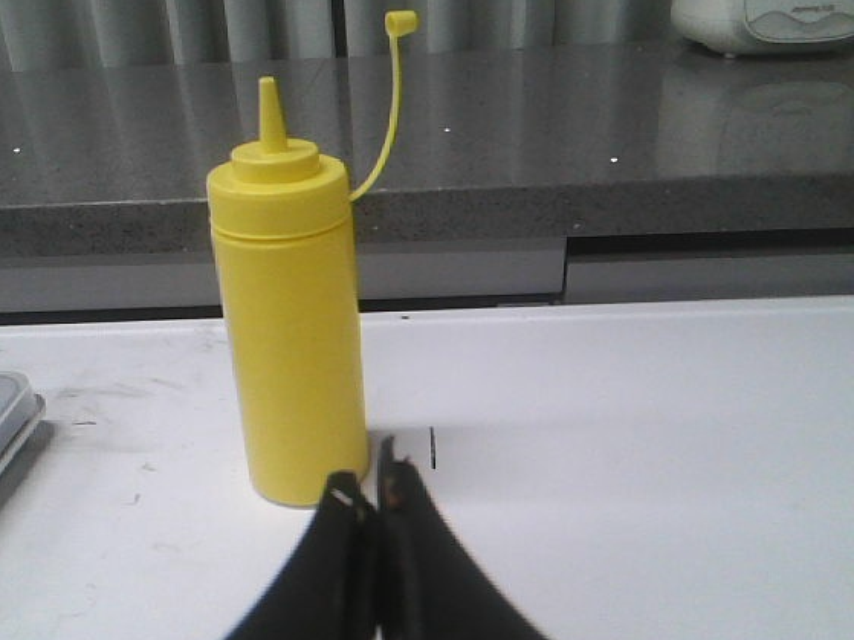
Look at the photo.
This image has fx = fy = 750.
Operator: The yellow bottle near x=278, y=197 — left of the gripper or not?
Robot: yes
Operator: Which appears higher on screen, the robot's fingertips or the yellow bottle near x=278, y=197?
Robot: the yellow bottle near x=278, y=197
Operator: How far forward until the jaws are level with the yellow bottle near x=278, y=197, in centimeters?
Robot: ~19.9 cm
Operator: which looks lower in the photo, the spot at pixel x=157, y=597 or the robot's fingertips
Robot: the spot at pixel x=157, y=597
